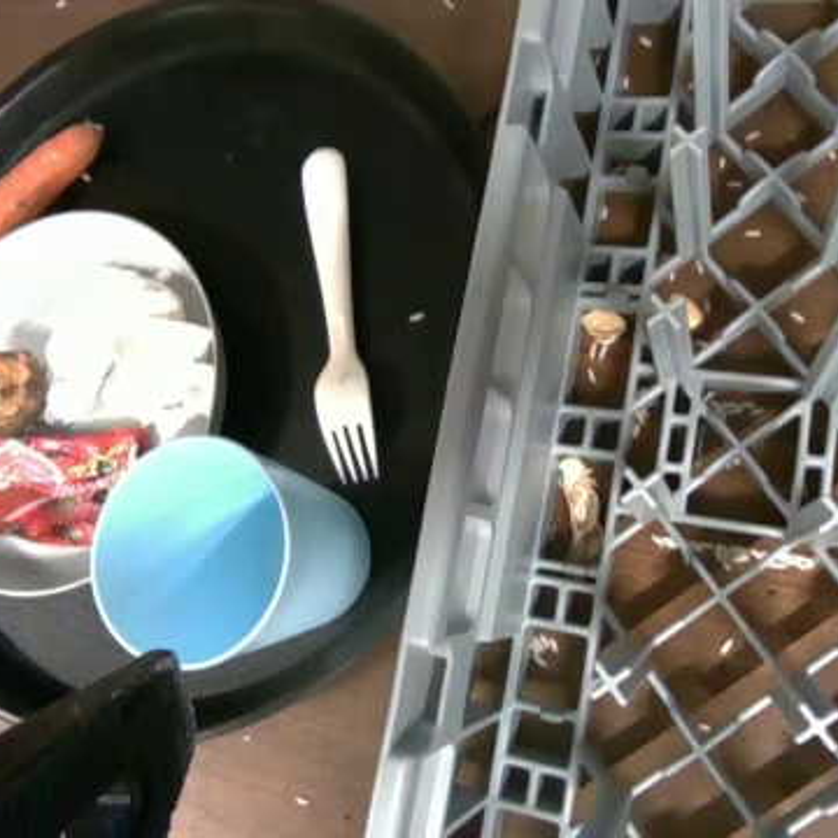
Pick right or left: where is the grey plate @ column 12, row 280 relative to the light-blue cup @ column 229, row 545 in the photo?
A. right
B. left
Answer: B. left
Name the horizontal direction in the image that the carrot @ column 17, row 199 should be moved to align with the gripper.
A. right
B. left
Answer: A. right
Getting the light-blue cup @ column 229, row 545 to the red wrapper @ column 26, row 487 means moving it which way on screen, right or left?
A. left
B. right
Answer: A. left
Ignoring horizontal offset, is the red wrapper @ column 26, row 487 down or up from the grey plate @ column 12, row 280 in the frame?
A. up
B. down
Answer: B. down
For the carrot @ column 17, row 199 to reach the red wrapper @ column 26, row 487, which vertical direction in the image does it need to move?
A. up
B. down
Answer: B. down
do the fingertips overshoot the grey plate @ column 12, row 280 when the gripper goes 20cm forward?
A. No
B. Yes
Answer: A. No
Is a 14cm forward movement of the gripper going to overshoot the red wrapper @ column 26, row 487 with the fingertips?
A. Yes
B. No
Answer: B. No
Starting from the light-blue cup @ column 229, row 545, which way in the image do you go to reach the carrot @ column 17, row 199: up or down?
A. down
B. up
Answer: B. up
